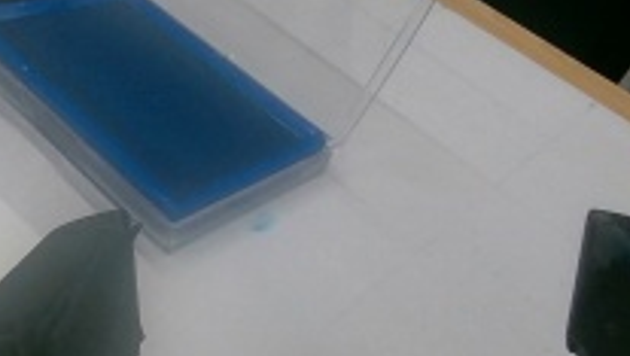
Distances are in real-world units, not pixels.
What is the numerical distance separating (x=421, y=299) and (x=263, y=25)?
13.6 cm

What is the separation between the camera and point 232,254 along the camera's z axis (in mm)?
231

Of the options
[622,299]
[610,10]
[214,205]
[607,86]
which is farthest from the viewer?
[610,10]

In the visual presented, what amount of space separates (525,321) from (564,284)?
0.04 metres

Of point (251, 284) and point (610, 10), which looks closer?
point (251, 284)

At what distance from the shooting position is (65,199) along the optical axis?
227mm

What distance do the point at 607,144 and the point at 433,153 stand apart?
12.7 cm

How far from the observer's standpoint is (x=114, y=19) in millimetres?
297

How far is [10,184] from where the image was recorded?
224 mm

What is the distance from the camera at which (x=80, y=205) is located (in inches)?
8.95

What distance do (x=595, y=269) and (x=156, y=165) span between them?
0.548 ft

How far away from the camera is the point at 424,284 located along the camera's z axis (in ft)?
0.82

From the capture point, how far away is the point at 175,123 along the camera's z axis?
25.2 cm

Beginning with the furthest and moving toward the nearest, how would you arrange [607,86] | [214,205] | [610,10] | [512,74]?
1. [610,10]
2. [607,86]
3. [512,74]
4. [214,205]

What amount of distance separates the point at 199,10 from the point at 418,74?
0.13 m

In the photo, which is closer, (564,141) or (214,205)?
(214,205)

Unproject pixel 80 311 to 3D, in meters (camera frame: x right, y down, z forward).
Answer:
(-0.028, 0.016, 0.077)

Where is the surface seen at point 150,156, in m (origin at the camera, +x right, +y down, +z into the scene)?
(-0.058, -0.007, 0.234)

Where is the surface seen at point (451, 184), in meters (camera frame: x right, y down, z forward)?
(0.063, 0.003, 0.305)

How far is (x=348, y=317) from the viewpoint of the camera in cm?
22.5

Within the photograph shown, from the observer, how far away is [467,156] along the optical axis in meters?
0.33

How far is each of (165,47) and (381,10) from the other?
0.310 feet

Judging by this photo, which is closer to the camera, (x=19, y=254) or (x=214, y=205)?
(x=19, y=254)
